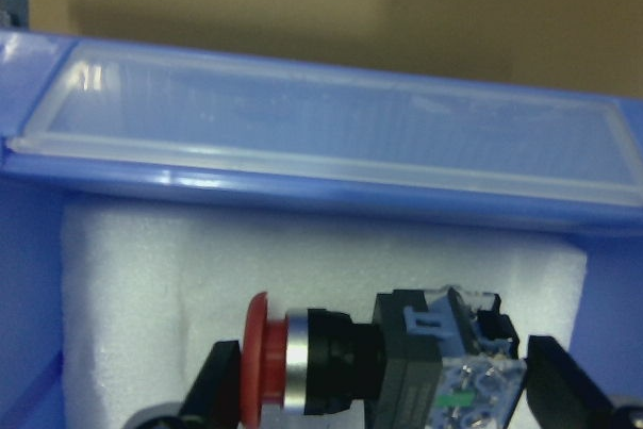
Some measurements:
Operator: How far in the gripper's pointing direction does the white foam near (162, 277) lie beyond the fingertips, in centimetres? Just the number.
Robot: 0.8
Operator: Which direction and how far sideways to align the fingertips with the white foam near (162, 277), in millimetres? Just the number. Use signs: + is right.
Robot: -74
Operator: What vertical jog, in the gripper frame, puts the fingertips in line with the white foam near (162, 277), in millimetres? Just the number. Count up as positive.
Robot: 22
